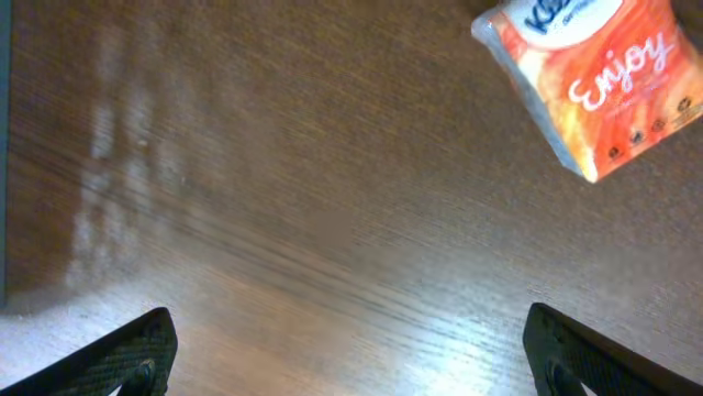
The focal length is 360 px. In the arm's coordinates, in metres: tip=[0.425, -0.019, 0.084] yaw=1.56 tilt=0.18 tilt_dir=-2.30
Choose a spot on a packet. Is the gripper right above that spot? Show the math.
Packet: pixel (599, 58)
Where the gripper would land: (375, 206)
Offset right in the image: about 0.074 m
Offset up in the image: about 0.069 m
Image right, in the arm's axes = (cos(yaw), sin(yaw)) = (cos(1.56), sin(1.56)) = (0.011, 1.000)
Image up, in the arm's axes = (-sin(yaw), cos(yaw)) = (-1.000, 0.011)
Move = offset right * image right + offset up * image up = 0.074 * (0.011, 1.000) + 0.069 * (-1.000, 0.011) = (-0.068, 0.075) m
Goal = tip + move = (0.425, -0.019) + (-0.068, 0.075) = (0.357, 0.056) m
Length of the move = sqrt((-0.068)^2 + 0.075^2) = 0.101 m
Lined up (within 0.02 m)? 0.101 >= 0.02, so no
